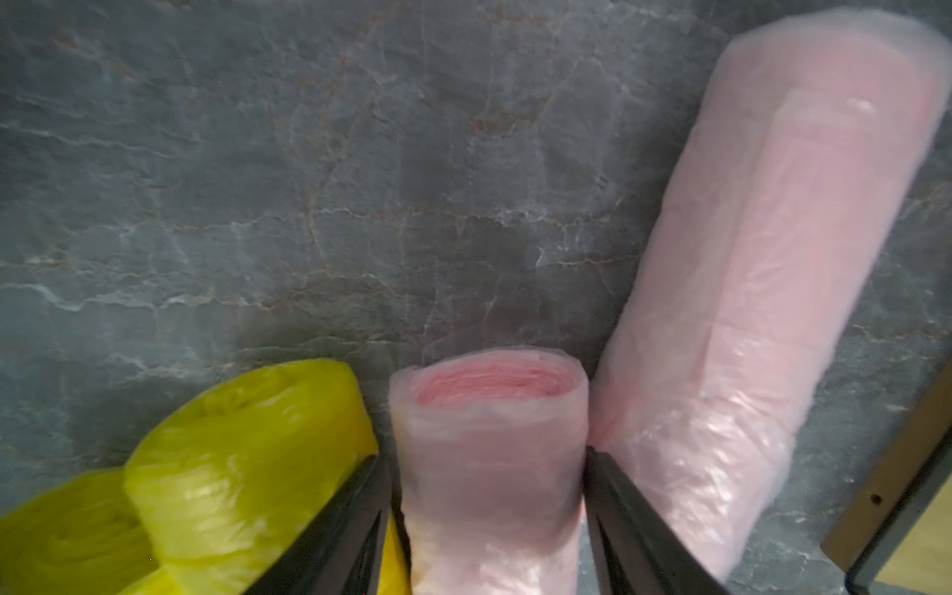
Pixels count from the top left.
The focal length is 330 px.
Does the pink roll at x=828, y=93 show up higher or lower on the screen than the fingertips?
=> The pink roll at x=828, y=93 is higher in the picture.
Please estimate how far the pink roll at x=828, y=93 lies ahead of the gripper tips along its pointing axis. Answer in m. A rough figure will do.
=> The along-axis distance from the fingertips to the pink roll at x=828, y=93 works out to 0.02 meters.
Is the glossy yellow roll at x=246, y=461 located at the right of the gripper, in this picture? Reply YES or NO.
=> NO.
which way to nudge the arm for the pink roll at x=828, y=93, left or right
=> To bring the tool in line with the pink roll at x=828, y=93, nudge it right.
